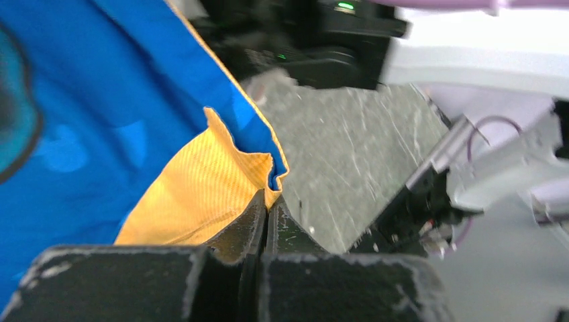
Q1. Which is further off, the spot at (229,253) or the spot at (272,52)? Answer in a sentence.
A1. The more distant is the spot at (272,52).

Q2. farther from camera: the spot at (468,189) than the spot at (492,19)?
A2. yes

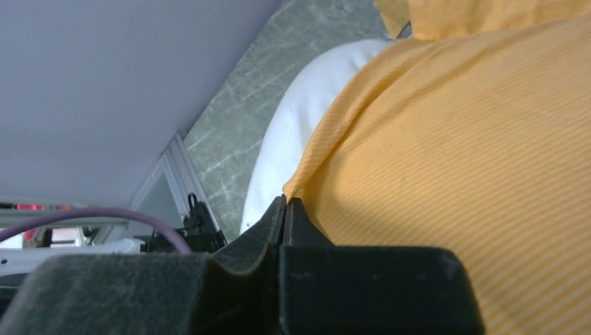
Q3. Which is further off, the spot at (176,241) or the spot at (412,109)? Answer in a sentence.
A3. The more distant is the spot at (176,241).

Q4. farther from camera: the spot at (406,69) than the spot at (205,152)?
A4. no

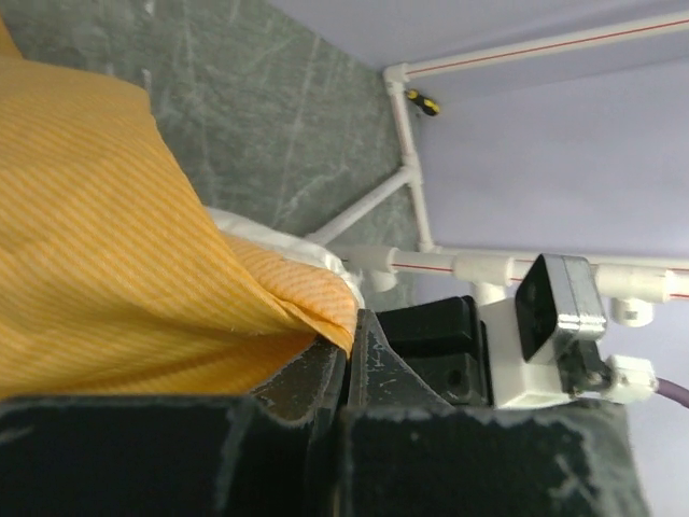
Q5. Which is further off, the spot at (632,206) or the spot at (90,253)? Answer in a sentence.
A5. The more distant is the spot at (632,206).

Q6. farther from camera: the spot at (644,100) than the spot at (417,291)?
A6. no

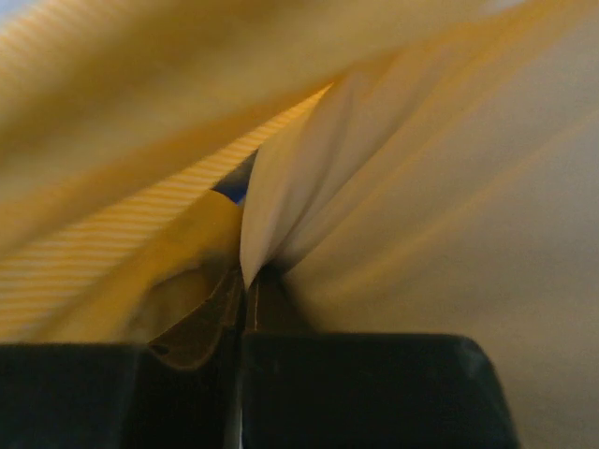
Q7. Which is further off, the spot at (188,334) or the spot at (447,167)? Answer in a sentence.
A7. The more distant is the spot at (447,167).

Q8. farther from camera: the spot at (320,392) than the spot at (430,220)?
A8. no

